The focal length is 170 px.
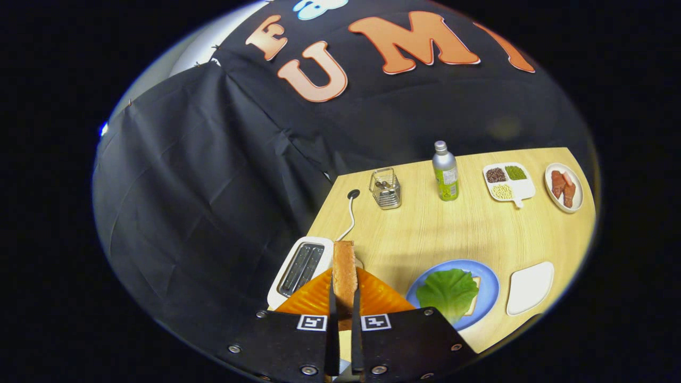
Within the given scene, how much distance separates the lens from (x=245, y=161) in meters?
0.814

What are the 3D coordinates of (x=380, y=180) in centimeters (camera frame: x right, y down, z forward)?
(11.6, -6.7, 56.1)

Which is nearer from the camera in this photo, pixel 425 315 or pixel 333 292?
pixel 425 315

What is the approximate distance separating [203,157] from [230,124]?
0.266 meters

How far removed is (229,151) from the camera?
2.435 feet

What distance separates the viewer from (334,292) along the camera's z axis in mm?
100

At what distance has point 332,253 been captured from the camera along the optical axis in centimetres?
31.8

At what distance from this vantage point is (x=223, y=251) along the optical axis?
2.192ft

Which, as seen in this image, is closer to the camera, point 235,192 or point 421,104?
point 421,104

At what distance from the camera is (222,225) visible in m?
0.696

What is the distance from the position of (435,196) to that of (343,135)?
58.6 centimetres

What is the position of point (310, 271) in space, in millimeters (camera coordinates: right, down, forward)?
(-68, 165, 312)

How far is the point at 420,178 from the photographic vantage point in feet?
1.877

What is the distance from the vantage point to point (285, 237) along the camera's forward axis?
96.4cm

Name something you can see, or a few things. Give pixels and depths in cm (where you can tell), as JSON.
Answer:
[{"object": "blue plate", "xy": [492, 287]}, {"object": "bench", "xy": [452, 234], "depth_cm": 37.2}]

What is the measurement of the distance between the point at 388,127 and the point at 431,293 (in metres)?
0.699

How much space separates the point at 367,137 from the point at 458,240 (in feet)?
2.133
